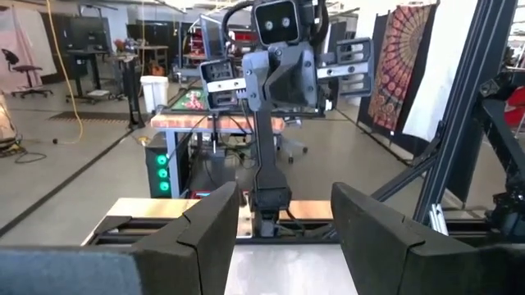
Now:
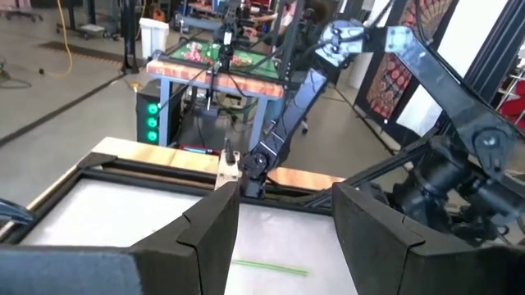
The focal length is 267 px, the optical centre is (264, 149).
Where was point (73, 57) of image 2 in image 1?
[83, 123]
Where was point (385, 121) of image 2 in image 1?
[392, 133]
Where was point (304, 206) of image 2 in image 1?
[322, 238]
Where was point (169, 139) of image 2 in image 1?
[181, 187]
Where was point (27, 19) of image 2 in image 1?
[39, 95]
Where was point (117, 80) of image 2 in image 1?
[126, 137]
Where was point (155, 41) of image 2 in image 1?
[157, 95]
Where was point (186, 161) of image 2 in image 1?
hidden
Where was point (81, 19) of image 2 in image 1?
[87, 86]
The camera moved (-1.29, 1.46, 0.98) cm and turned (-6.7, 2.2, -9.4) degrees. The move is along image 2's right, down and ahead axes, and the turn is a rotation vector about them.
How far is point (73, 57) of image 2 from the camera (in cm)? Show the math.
In image 1: (83, 123)
Lens distortion: small
Corrected for the turn = (83, 123) rotated by (6.7, -2.2, 9.4) degrees = (72, 58)
Disparity in x = 72 - 73 = -1 px, too small to triangulate
Estimated depth ≈ 384.8 cm
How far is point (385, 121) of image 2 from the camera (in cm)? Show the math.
In image 1: (392, 133)
Lens distortion: small
Corrected for the turn = (392, 133) rotated by (6.7, -2.2, 9.4) degrees = (384, 122)
Disparity in x = 384 - 385 = -1 px, too small to triangulate
Estimated depth ≈ 334.1 cm
